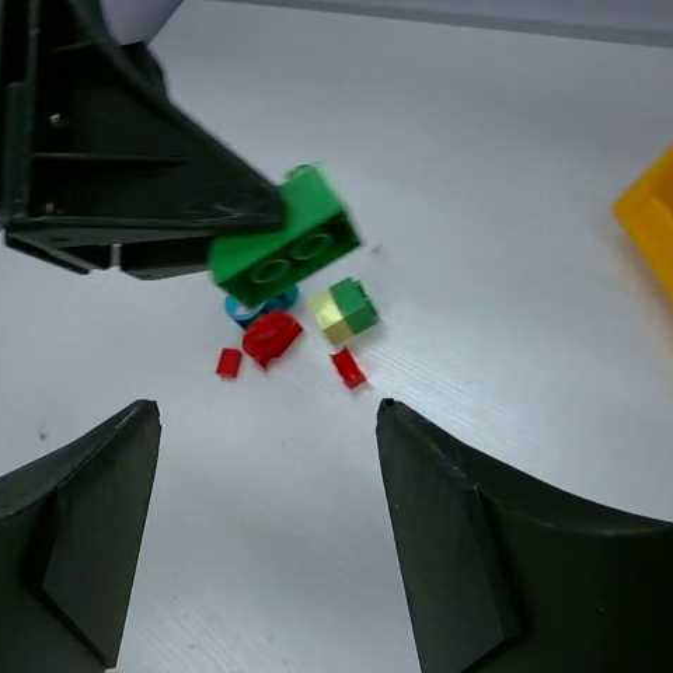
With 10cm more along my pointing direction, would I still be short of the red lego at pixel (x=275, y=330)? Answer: Yes.
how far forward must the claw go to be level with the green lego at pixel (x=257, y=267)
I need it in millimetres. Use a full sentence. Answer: Moving straight along its axis, the tool tip reaches the level of the green lego at pixel (x=257, y=267) after 53mm.
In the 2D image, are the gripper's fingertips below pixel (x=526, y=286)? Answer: Yes.
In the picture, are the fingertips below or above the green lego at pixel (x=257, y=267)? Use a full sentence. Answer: In the picture, the fingertips are below the green lego at pixel (x=257, y=267).
